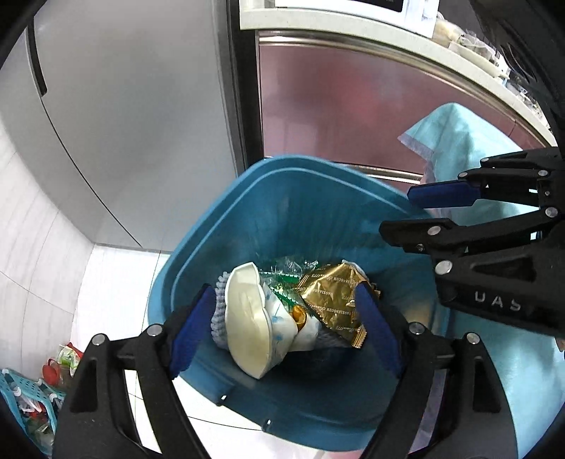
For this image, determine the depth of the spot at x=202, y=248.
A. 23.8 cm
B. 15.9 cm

B

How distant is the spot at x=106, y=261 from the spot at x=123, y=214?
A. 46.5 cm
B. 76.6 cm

A

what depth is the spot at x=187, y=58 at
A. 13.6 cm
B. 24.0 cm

B

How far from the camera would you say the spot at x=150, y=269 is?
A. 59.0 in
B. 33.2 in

B

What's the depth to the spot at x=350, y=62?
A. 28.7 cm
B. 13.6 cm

A

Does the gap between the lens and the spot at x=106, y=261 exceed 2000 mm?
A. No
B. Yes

A

